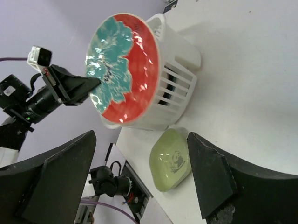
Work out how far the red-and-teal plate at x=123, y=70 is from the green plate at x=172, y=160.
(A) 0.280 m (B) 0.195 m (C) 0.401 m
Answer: A
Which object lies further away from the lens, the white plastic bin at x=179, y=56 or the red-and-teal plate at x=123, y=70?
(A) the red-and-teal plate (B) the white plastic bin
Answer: B
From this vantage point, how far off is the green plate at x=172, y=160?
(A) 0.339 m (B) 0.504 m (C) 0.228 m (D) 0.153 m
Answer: B
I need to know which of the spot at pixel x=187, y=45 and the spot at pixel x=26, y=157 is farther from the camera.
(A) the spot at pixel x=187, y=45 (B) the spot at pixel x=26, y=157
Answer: B
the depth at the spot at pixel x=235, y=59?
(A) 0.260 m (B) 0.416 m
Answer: B
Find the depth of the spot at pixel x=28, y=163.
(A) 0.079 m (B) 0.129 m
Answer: A
